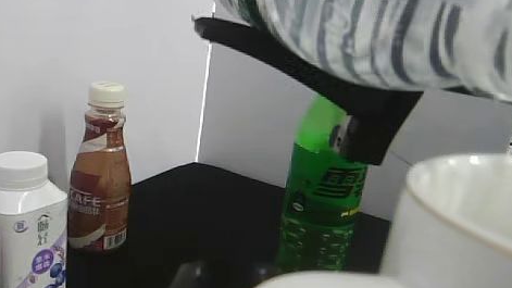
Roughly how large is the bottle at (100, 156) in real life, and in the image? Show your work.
Real size ≈ 16.2 cm
Endpoints: (97, 251), (104, 83)
Apparent size = √((104 - 97)² + (251 - 83)²) = 168 px
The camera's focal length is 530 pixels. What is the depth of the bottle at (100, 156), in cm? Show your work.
Depth = focal length · real size / apparent size = 530 · 16.2 / 168 = 51.1 cm
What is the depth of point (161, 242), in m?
0.569
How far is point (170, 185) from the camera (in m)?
0.730
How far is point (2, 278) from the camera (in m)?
0.397
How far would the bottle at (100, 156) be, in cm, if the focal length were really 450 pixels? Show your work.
Depth = focal length · real size / apparent size = 450 · 16.2 / 168 = 43.4 cm
